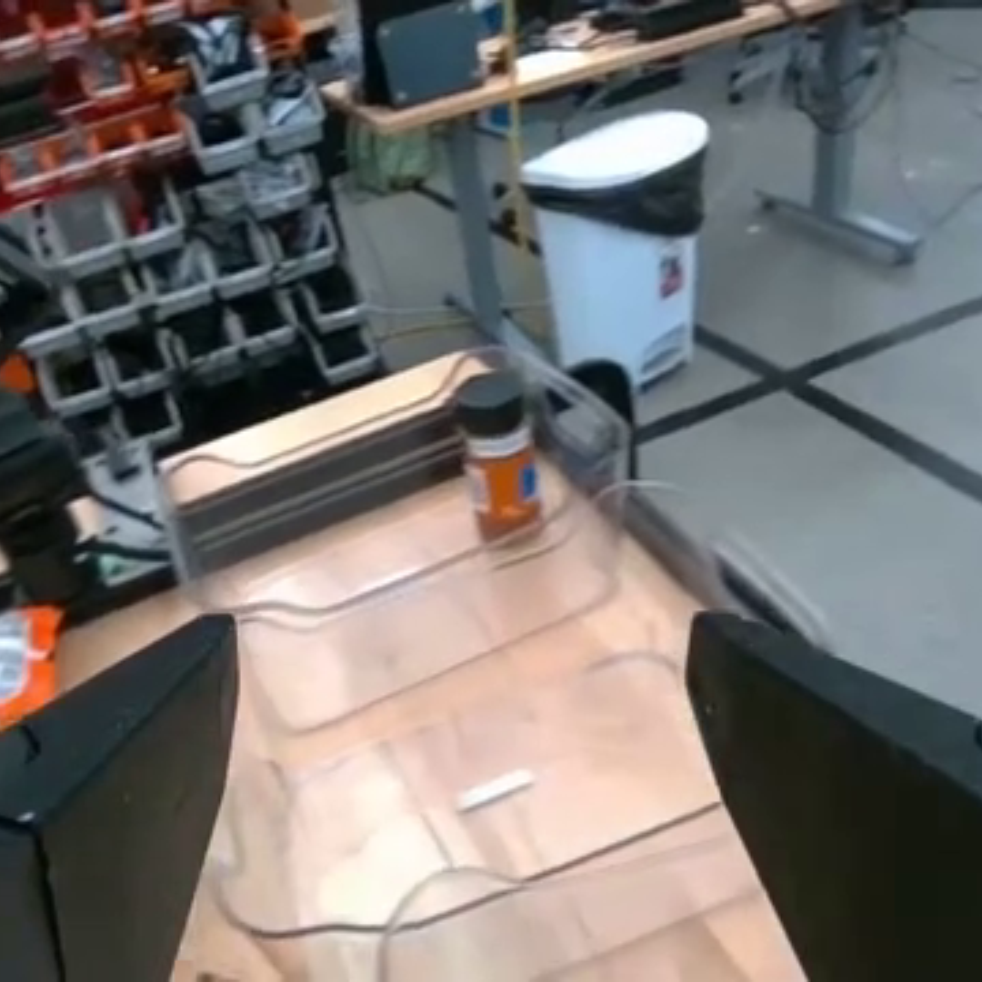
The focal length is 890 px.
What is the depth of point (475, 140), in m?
2.526
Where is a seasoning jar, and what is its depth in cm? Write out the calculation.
Pixel: (489, 396)
Edge pixels: (485, 375), (509, 534)
Span in the image = √((509 − 485)² + (534 − 375)²) = 161 px
True span ≈ 10.8 cm
Distance from the camera = focal length × true span ÷ span in the image = 890 × 10.8 ÷ 161 = 59.7 cm
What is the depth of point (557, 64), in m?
2.234
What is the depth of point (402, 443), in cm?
70.2
